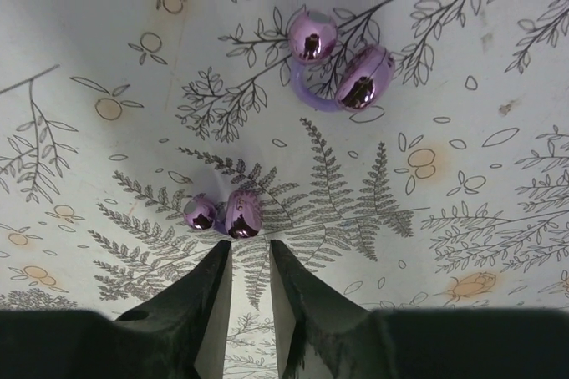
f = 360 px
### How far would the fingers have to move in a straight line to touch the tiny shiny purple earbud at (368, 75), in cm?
Approximately 8.3 cm

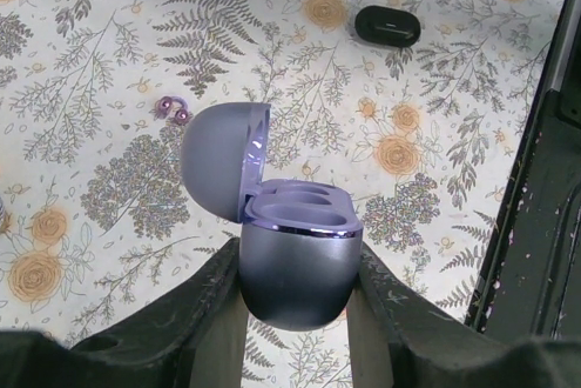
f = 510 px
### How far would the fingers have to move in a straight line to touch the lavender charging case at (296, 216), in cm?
Approximately 3.8 cm

